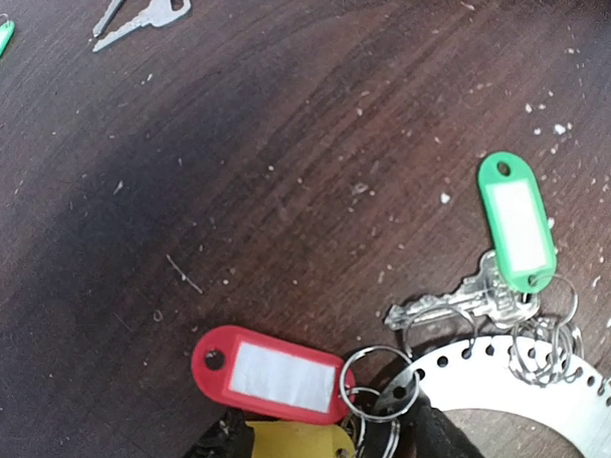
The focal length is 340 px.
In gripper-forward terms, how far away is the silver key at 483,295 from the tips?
2.4 cm

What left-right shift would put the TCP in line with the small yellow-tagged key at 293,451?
1.2 cm to the left

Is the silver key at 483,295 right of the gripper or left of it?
right

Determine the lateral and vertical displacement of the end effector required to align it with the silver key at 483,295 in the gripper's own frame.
4.8 cm to the right, 3.1 cm up

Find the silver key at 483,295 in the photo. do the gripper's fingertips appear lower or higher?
lower

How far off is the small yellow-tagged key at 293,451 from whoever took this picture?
8.6 cm

